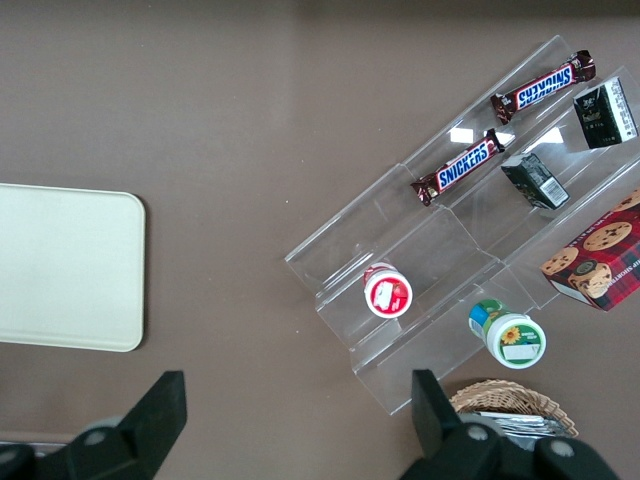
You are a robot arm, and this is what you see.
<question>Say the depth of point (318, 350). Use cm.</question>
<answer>about 62.0 centimeters</answer>
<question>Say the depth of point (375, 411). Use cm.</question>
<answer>about 63.0 centimeters</answer>
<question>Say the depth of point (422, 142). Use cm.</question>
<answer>about 57.9 centimeters</answer>
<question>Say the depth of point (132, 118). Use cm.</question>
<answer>about 59.3 centimeters</answer>
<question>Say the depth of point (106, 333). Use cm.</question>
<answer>about 63.3 centimeters</answer>
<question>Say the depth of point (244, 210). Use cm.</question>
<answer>about 59.9 centimeters</answer>
